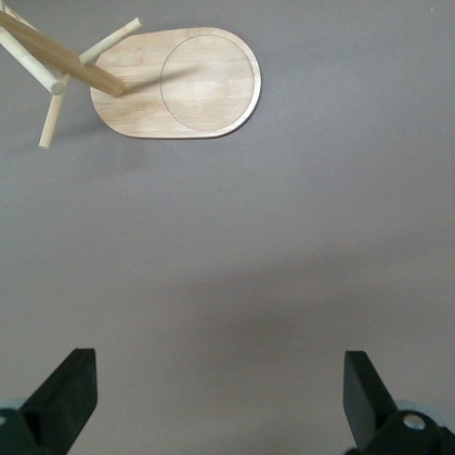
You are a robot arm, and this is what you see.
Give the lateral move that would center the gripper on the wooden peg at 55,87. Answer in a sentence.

The off-center distance of the wooden peg at 55,87 from the gripper centerline is 0.115m to the left.

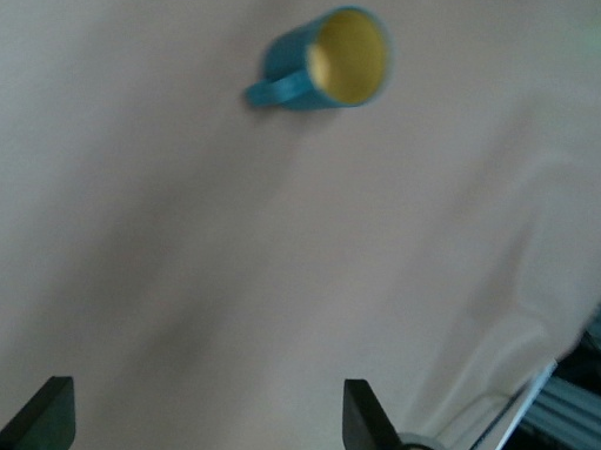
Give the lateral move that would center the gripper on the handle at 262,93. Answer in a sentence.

The off-center distance of the handle at 262,93 from the gripper centerline is 0.031m to the right.

